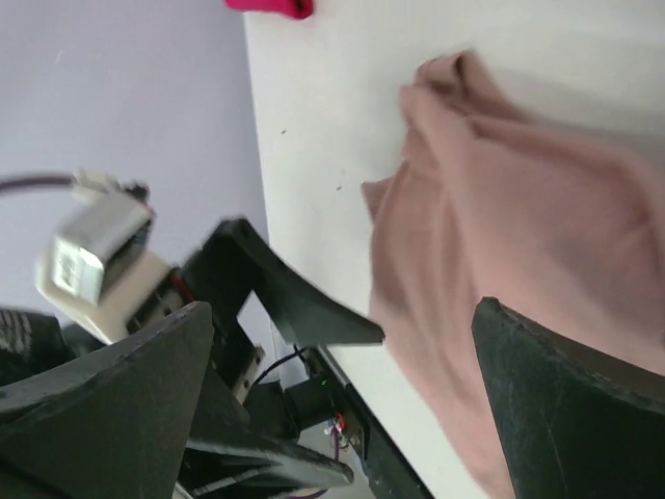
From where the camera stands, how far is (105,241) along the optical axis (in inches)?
8.26

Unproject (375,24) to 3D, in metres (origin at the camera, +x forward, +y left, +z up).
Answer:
(0.327, -0.032, 0.166)

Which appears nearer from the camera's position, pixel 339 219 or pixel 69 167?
pixel 339 219

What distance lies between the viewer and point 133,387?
3.70 inches

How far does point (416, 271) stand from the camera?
0.288 meters

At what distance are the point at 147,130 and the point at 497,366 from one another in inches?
26.81

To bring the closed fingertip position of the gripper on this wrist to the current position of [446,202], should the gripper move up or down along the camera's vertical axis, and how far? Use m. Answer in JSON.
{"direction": "up", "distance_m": 0.044}

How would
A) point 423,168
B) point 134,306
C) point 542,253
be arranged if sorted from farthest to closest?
point 423,168
point 134,306
point 542,253

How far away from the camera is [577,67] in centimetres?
19.0

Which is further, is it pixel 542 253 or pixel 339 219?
pixel 339 219

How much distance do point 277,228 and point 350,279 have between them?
0.811 feet

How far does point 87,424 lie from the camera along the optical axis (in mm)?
78

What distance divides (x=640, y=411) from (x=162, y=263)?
0.772ft

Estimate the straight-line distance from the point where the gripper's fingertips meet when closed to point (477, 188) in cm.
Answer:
10.9

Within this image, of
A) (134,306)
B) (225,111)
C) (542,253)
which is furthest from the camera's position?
(225,111)

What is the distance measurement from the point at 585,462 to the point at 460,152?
17.0 centimetres

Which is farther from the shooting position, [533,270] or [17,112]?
[17,112]

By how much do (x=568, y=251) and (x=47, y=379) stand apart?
0.188 m

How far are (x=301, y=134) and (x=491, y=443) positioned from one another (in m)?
0.381

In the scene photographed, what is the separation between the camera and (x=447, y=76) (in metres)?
0.259

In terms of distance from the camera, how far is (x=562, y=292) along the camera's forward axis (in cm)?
19.0

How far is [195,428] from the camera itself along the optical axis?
0.672 feet

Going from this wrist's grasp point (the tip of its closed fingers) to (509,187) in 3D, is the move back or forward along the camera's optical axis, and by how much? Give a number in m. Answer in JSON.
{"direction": "forward", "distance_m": 0.057}

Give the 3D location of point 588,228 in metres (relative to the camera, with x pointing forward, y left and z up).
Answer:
(0.184, -0.108, 0.009)

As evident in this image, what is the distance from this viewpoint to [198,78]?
0.682 meters

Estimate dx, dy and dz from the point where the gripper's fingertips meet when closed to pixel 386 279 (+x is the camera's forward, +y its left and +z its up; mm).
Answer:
(168, -35, -3)

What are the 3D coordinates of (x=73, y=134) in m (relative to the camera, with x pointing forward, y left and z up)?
(0.643, 0.370, 0.164)
